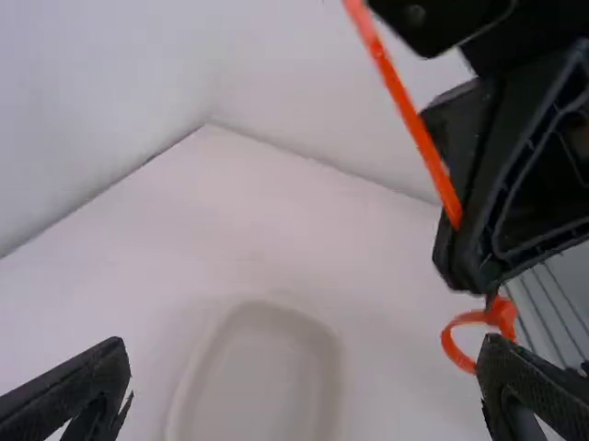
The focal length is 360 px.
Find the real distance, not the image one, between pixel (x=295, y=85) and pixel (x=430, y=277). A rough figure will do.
499 mm
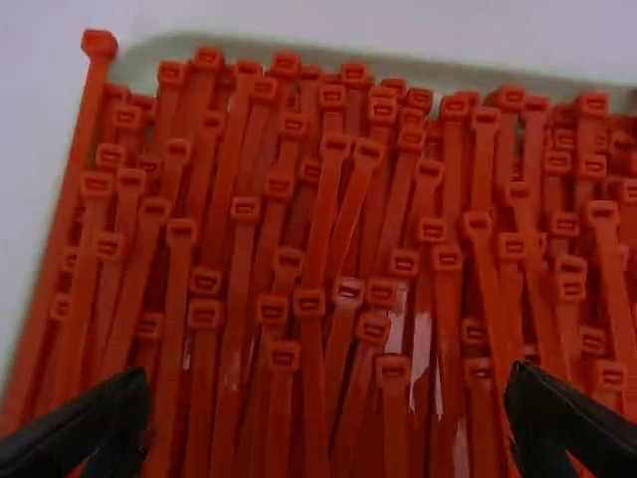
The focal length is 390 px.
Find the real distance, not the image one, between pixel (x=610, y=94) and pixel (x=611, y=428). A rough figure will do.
121 mm
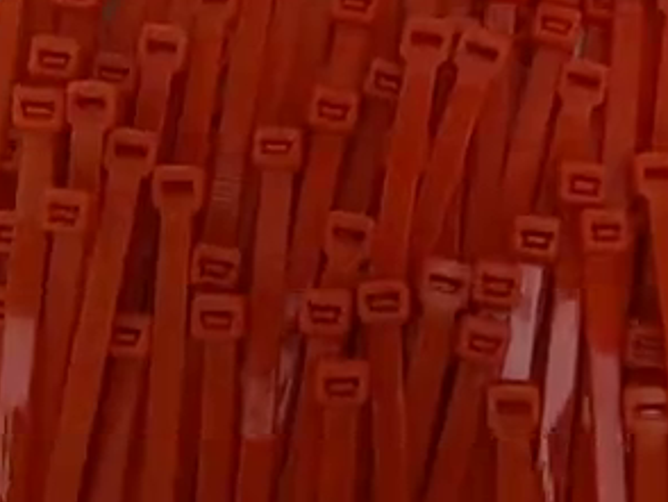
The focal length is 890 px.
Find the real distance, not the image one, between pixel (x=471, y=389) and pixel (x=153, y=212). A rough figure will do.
68 mm
